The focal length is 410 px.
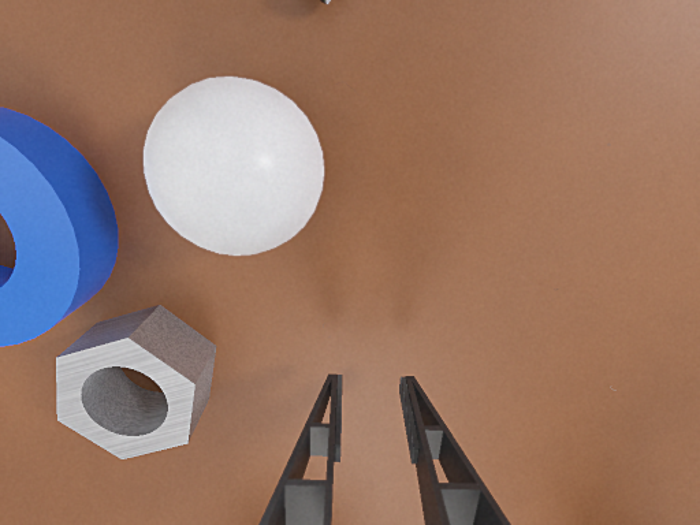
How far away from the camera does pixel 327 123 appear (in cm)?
11.2

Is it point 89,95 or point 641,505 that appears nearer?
point 89,95

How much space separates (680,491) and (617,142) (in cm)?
14.1

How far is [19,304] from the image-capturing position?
0.11 meters

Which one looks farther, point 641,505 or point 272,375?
point 641,505

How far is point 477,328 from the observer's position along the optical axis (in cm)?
13.4

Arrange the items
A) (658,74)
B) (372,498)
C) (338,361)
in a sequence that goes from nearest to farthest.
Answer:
1. (658,74)
2. (338,361)
3. (372,498)

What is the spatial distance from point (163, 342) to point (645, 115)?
14.8 centimetres

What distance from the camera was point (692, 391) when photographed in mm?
143

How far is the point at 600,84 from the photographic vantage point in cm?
10.8

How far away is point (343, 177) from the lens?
0.12 meters

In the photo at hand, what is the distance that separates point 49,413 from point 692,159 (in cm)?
22.0

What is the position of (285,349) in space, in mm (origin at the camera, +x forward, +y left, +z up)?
(137, 22, -29)

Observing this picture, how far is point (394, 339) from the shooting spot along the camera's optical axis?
136mm

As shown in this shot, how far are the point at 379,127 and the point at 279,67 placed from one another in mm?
30

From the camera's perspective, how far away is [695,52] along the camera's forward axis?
0.346ft

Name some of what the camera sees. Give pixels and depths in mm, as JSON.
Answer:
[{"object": "ball", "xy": [233, 166], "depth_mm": 77}, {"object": "nut", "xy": [125, 402], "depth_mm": 134}]

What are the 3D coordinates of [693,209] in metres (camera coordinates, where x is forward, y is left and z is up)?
(0.120, -0.100, 0.015)
